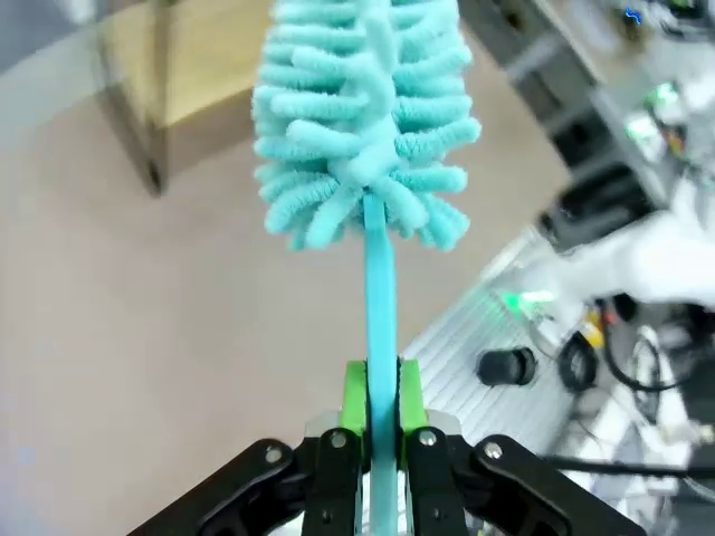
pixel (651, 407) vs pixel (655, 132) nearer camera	pixel (651, 407)
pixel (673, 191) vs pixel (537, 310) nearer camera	pixel (537, 310)
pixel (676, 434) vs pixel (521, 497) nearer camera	pixel (521, 497)
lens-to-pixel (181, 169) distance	0.519 meters
